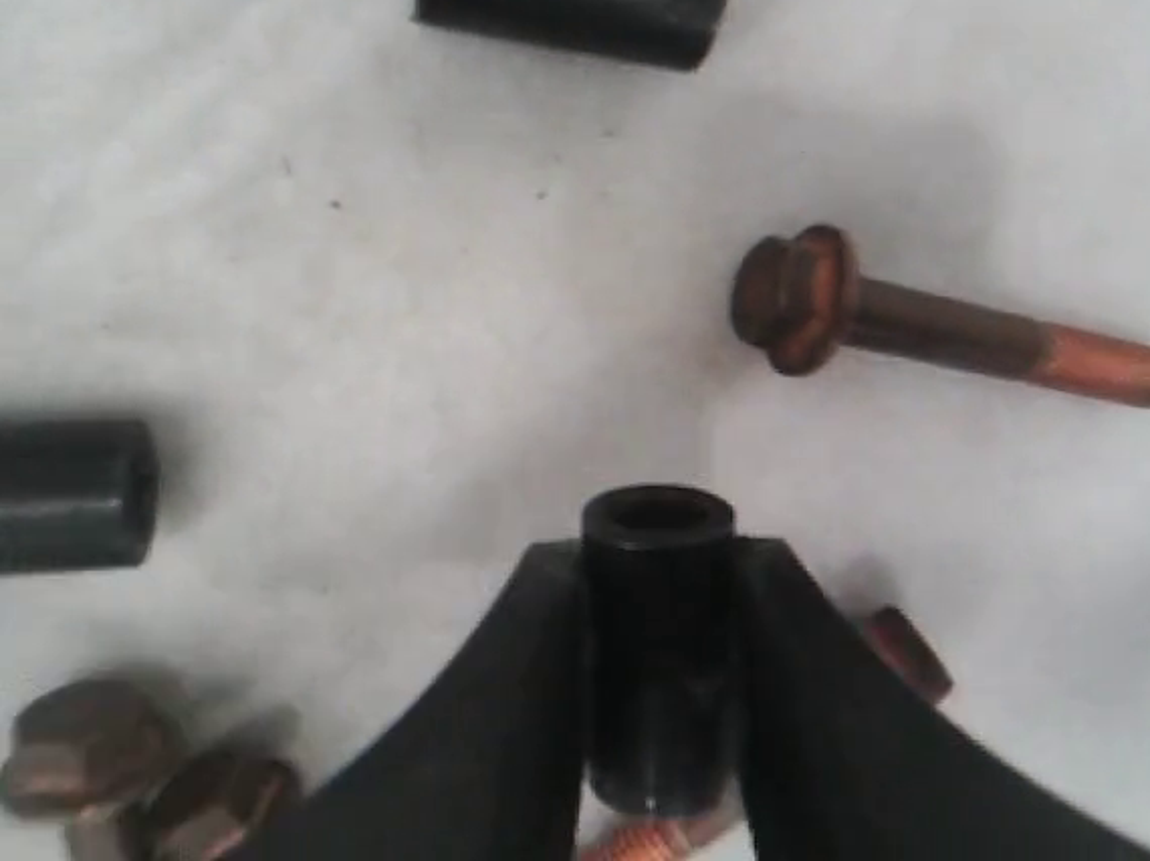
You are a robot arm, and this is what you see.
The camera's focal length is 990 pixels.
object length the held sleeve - 3 centimetres.
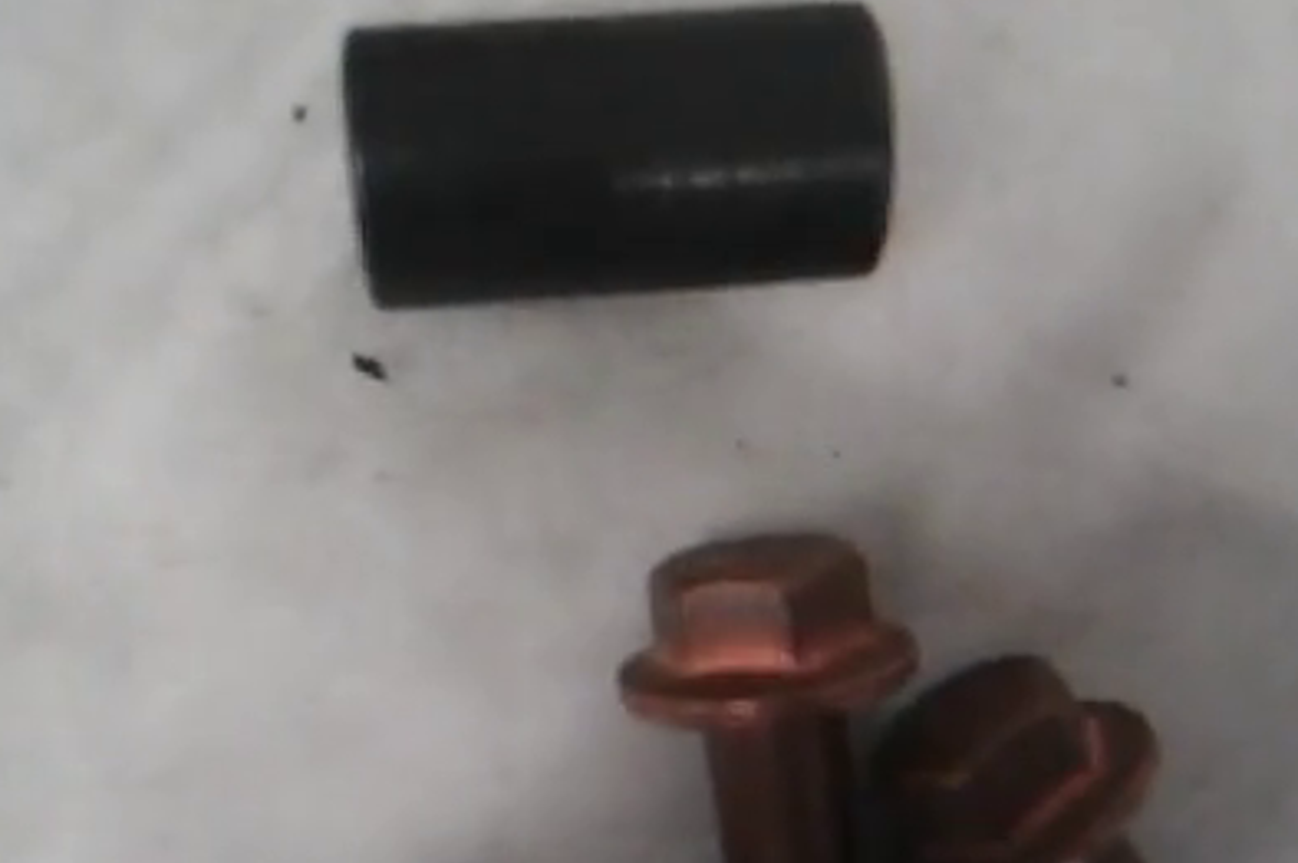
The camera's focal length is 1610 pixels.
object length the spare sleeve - 3 centimetres.
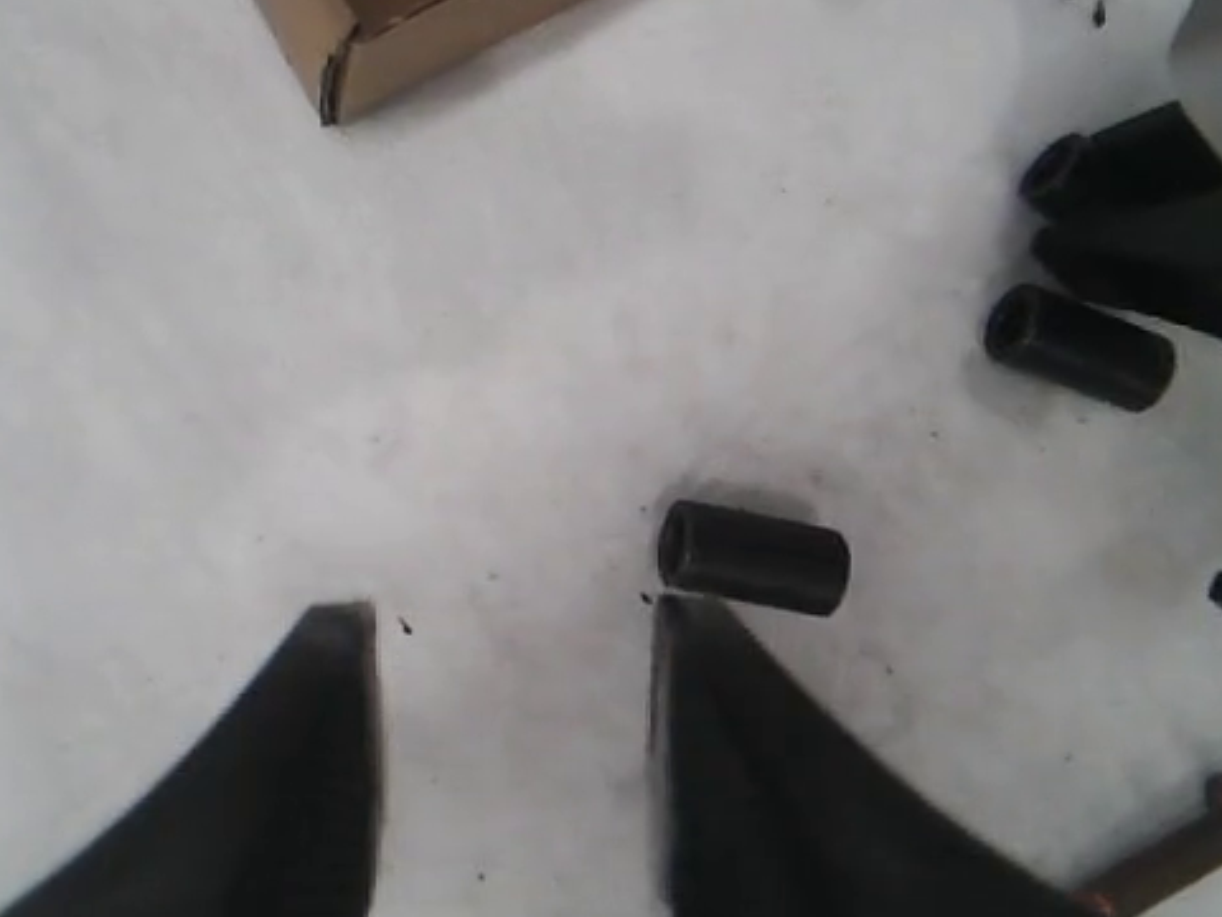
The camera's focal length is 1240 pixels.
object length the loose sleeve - 4 centimetres.
